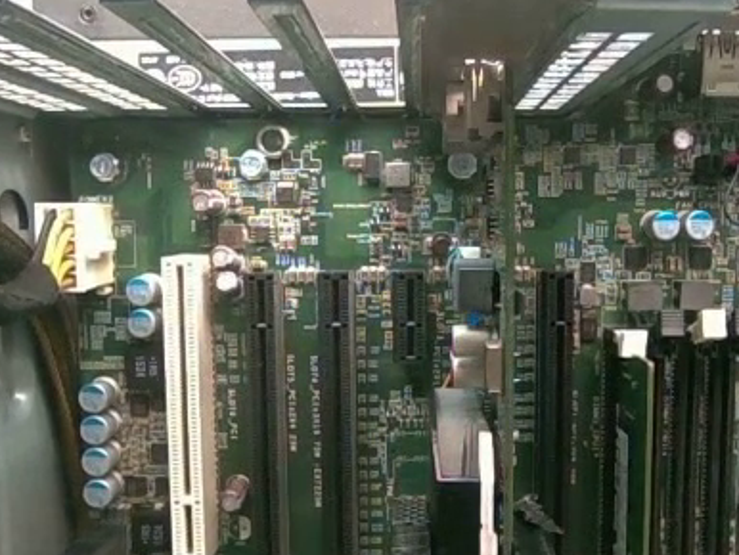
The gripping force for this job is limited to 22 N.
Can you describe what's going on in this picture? This is a view inside an open computer case, looking at a circuit board covered in small components. Several long expansion slots run down the board, one of them pale and the others dark. A bundle of wires plugs into a connector on the left, and metal slot covers and vents line the top.
Camera distance of the motherboard at x=376, y=299, in millimetres? No need to be exact. Answer in a sentence. The range from the camera to the motherboard at x=376, y=299 is 216 mm.
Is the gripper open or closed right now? I can't tell, because no gripper is clearly visible in the photo.
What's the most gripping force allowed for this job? 22 N
please estimate depth for pixel x=399, y=370
Measure in millimetres. No need to be exact. Answer in a sentence. Along the camera's viewing axis, pixel x=399, y=370 is 217 mm out.
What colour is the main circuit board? Dark green
